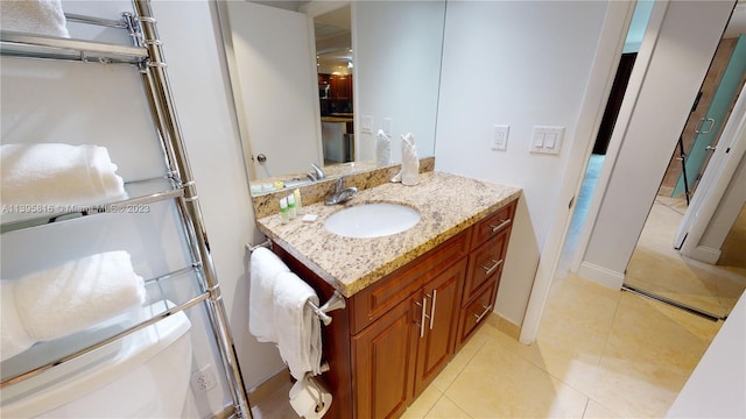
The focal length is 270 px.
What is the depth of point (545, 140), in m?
1.260
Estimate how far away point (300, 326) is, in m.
0.779
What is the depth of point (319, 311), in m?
0.712
